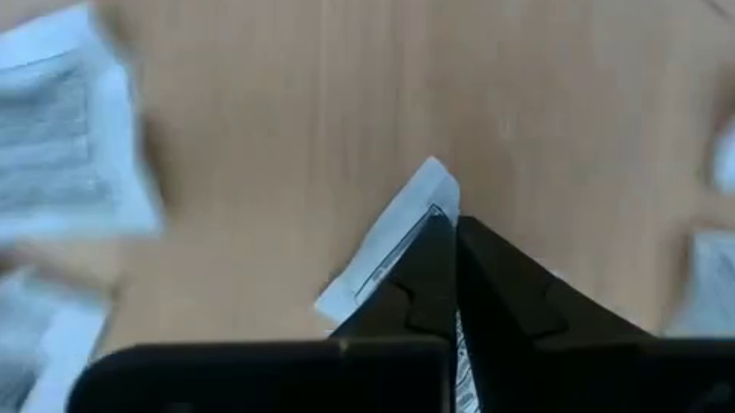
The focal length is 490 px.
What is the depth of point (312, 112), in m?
0.109
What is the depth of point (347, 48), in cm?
10.5
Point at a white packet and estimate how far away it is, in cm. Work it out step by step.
Position in the image: (27, 119)
Edges: (7, 31), (53, 236)
Size in the image = √((53 - 7)² + (236 - 31)²) = 210 px
Physical size ≈ 4.7 cm
Depth = focal length · physical size / size in the image = 490 · 4.7 / 210 = 11.0 cm
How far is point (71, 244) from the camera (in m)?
0.117
